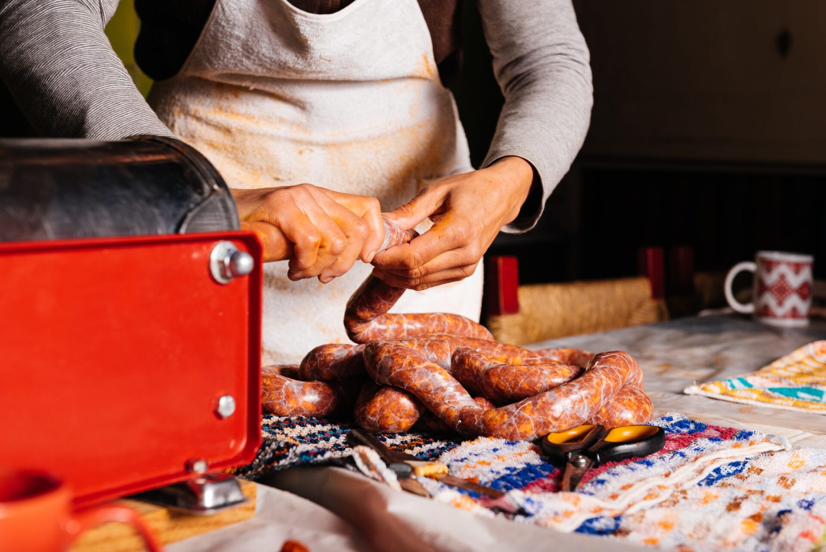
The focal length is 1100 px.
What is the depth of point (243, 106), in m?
1.26
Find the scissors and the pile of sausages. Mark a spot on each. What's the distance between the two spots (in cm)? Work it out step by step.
Scissors: at (598, 448), depth: about 87.2 cm
Pile of sausages: at (451, 375), depth: about 97.5 cm
Offset in the image plane: about 12.3 cm
Depth offset = 97.5 - 87.2 = 10.3 cm
Straight-line distance = sqrt(offset in the image plane^2 + depth offset^2) = sqrt(12.3^2 + 10.3^2) = 16.0 cm
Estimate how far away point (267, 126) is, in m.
1.27
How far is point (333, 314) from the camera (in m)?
1.32
